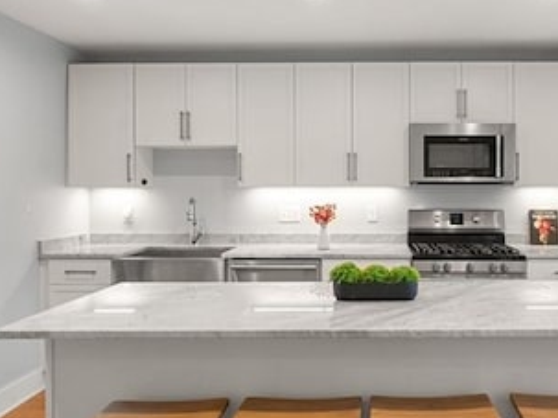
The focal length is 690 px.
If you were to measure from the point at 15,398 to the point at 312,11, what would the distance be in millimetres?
3055

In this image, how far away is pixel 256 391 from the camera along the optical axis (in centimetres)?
250

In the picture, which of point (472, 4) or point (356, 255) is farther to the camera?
point (356, 255)

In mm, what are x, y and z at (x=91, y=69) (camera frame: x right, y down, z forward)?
(-1376, -1045, 5367)

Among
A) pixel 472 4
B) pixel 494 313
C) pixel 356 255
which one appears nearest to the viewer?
pixel 494 313

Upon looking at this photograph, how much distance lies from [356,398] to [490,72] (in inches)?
131

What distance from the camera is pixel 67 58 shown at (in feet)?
17.8

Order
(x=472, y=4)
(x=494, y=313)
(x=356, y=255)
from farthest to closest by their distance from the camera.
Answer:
(x=356, y=255), (x=472, y=4), (x=494, y=313)

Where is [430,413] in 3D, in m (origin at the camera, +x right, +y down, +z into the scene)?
(0.48, 0.66, 2.15)

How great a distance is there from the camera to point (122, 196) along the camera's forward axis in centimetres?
571

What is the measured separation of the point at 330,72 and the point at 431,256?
1.56 metres

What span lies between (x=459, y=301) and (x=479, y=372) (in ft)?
1.17

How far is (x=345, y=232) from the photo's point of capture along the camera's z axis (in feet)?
17.8

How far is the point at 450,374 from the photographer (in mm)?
2412

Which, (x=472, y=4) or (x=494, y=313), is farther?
(x=472, y=4)

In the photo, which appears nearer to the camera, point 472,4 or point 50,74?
point 472,4

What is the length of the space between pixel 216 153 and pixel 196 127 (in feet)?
1.14

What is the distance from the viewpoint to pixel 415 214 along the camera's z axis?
5.31 m

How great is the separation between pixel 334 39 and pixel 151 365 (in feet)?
10.0

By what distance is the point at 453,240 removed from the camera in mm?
5232

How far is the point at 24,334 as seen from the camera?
7.73 feet

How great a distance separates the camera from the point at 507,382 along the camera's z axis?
2398mm

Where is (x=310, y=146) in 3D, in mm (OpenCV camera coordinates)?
(245, -467, 5144)
